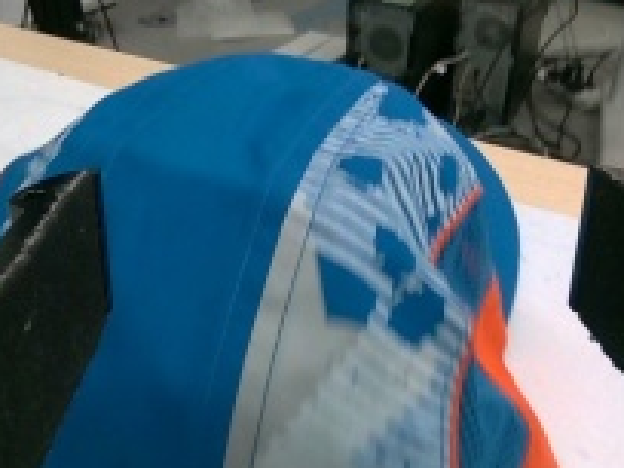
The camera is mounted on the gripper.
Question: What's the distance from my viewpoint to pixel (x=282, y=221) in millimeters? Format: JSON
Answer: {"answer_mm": 130}

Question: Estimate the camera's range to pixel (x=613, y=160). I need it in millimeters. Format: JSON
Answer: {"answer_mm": 1437}

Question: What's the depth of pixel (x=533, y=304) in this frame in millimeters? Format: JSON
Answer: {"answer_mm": 261}

